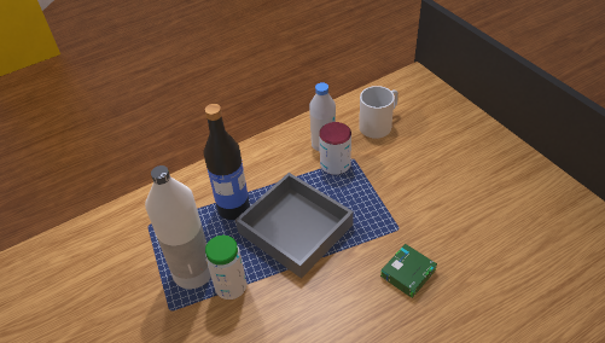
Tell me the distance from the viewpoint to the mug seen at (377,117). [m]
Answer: 1.39 m
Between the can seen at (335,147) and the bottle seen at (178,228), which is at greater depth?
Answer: The can
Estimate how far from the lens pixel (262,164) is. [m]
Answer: 1.40 m
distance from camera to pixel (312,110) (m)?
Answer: 1.33 m
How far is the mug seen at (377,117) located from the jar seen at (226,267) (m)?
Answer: 0.56 m
